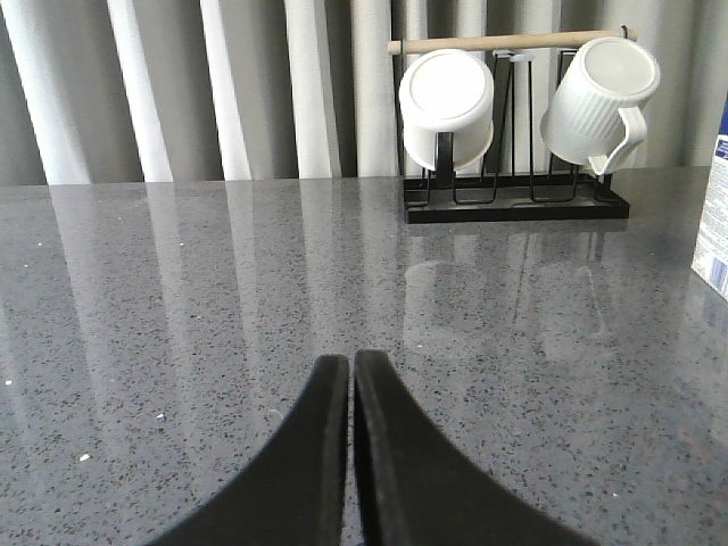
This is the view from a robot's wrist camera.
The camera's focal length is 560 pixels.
[request] camera to the surface at (543, 228) longer than camera to the surface at (655, 509)? Return a boolean.
[reply] True
[request] From the surface at (520, 24), how far is the surface at (516, 141) (mm)? Digits only.
[reply] 142
[request] Estimate how far from the lens the surface at (379, 425) is. In mm, please. Digits only.
[reply] 83
[request] Can you tell how far the surface at (516, 141) is from the camera (mm)? Digits only.
[reply] 711
[request] Calculate the distance from the surface at (655, 509) to the surface at (379, 425). In mm, please. Digits only.
[reply] 219
[request] What's farther from the viewpoint: the surface at (520, 24) or the surface at (11, 422)?
[reply] surface at (520, 24)
